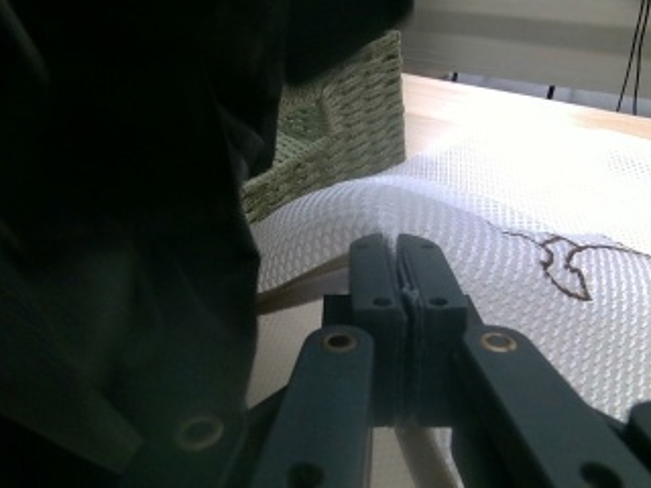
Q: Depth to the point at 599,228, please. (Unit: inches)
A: 11.0 inches from the camera.
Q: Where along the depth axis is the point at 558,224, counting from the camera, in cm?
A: Around 29.0 centimeters.
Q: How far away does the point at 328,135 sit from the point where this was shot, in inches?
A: Maybe 12.4 inches.
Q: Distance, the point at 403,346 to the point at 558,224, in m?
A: 0.256 meters or so.
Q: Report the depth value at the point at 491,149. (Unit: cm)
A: It's 37.0 centimeters away.
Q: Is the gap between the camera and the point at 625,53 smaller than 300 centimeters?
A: yes
